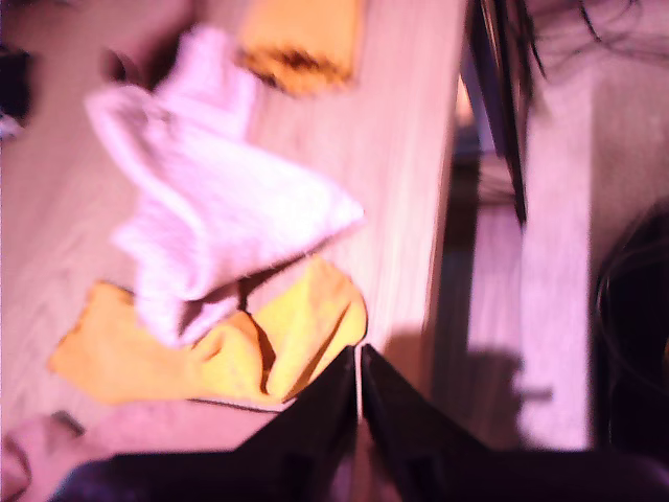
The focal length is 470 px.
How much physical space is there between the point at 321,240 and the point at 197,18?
24.5 centimetres

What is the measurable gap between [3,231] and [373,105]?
33.4cm

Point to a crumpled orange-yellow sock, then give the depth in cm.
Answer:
[210,350], 24.2 cm

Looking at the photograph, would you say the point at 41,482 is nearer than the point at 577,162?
Yes

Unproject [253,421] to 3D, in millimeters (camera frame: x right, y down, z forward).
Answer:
(-43, 81, 233)

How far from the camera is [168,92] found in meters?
0.322

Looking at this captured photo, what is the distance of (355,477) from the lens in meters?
0.209

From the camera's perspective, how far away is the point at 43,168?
0.405 m

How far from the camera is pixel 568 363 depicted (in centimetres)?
84.7

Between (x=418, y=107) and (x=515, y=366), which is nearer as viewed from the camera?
(x=418, y=107)

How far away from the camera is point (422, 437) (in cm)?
8.3

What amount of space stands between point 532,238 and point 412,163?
76.9cm

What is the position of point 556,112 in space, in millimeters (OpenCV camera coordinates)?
(456, -307, 1009)

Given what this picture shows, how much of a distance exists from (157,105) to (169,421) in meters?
0.188

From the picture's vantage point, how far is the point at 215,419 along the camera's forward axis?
0.785ft

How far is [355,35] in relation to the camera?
0.298m

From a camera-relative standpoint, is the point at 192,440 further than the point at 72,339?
No

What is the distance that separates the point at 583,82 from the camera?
39.60 inches
